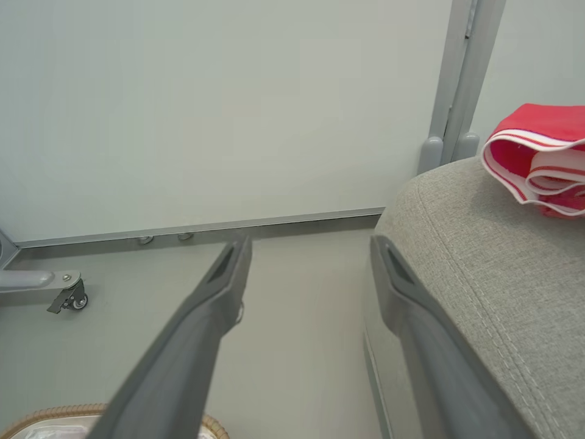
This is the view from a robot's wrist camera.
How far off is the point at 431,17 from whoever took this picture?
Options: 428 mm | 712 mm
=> 428 mm
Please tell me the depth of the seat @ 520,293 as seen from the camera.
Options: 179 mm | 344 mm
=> 179 mm
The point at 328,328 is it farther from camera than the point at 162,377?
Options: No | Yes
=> Yes
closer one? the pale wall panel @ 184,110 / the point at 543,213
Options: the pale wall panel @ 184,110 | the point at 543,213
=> the point at 543,213
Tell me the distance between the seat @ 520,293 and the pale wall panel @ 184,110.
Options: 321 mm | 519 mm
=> 519 mm
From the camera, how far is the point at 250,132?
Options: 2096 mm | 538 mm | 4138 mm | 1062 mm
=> 538 mm
